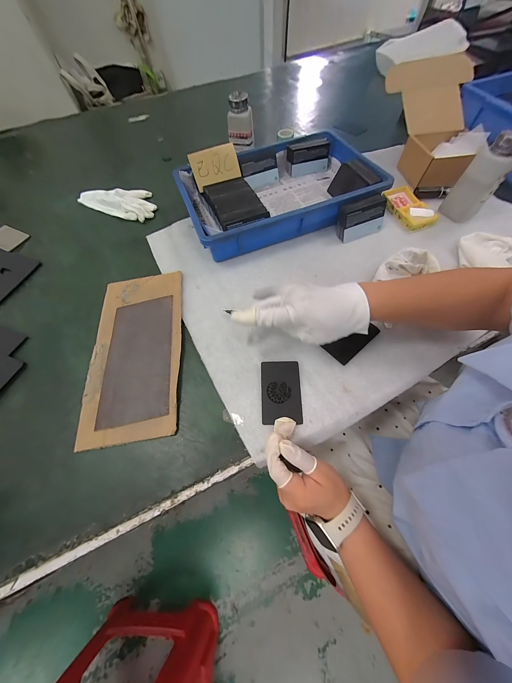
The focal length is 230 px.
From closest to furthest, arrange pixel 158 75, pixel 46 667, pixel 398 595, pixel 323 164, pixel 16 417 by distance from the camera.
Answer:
1. pixel 398 595
2. pixel 16 417
3. pixel 323 164
4. pixel 46 667
5. pixel 158 75

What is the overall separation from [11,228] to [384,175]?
2.517 feet

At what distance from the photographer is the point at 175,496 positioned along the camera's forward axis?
0.881ft

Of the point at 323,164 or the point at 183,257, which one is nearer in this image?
the point at 183,257

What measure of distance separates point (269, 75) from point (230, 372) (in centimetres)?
115.3

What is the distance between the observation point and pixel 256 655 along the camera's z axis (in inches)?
27.91

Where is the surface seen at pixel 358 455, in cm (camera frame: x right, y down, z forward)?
(16.9, 18.7, 37.4)

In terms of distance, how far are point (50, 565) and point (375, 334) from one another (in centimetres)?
48.2

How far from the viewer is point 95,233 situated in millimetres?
487

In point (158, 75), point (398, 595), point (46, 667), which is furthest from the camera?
point (158, 75)

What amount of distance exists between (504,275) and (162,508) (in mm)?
478

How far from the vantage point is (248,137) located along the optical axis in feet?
1.686

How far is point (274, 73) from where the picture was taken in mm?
857

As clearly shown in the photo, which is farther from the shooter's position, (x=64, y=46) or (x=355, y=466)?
(x=64, y=46)

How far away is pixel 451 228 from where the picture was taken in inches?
17.28

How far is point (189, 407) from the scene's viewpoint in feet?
1.031

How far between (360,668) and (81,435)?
42.17 inches

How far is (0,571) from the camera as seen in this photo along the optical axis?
9.41 inches

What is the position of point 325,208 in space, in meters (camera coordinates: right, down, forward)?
(0.122, -0.235, 0.402)

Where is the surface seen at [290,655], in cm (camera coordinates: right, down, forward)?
(10.7, 97.5, 70.8)

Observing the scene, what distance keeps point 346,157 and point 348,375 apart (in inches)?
18.90

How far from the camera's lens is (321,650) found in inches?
27.78

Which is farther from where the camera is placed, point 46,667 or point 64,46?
point 64,46
